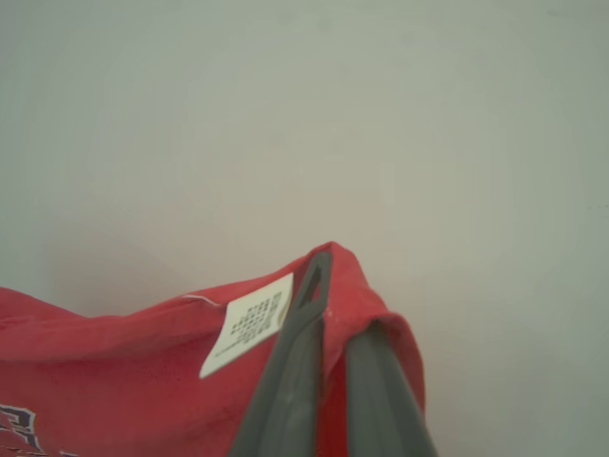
What is the depth value of the surface at column 311, row 157? No need to be exact.
0.26m
Which one is closer to the lens, the surface at column 462, row 196 or the surface at column 157, row 79, in this image?
the surface at column 462, row 196
Which object, the surface at column 438, row 357 or the surface at column 600, row 109, has more distance to the camera?
the surface at column 438, row 357
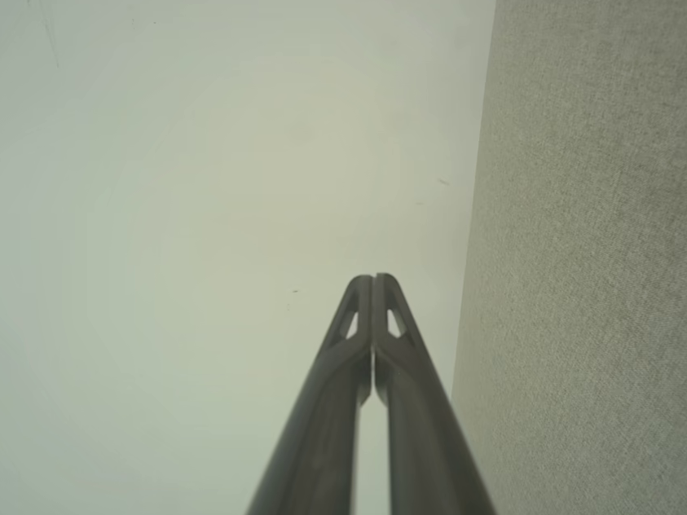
What is the depth value of the surface at column 555, row 446? No need to be exact.
0.23m
Which one is closer to the lens, the surface at column 625, row 420 or the surface at column 578, row 215, in this image?
the surface at column 625, row 420
Which object, the surface at column 679, row 23 or the surface at column 600, row 494, has more distance to the camera?
the surface at column 600, row 494
